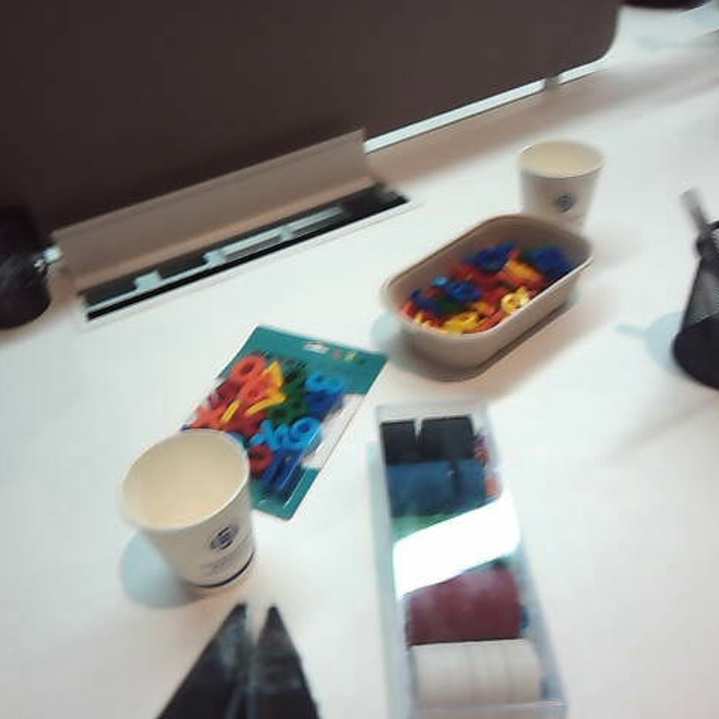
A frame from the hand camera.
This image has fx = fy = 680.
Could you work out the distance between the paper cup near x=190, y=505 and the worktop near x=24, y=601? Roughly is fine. About 5 in
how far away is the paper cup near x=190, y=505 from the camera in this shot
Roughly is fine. About 18 in
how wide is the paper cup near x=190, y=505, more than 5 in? No
